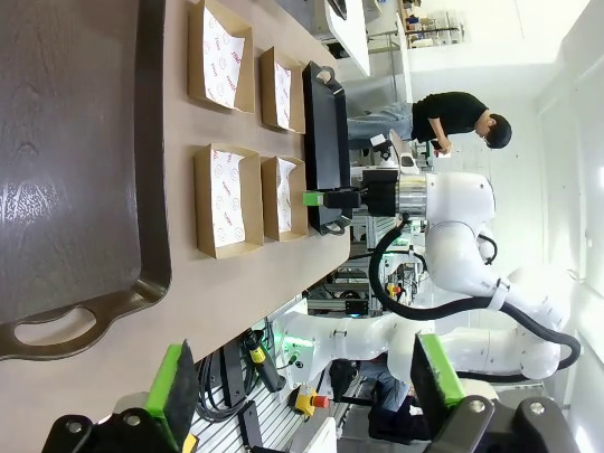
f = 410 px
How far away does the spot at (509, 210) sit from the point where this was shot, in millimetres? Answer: 4139
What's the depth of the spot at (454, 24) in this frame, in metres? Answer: 4.006
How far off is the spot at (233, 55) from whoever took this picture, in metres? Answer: 0.572
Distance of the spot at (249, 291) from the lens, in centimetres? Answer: 62.1
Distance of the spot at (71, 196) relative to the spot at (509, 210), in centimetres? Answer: 458.9
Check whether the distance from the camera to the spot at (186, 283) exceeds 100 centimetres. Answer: no
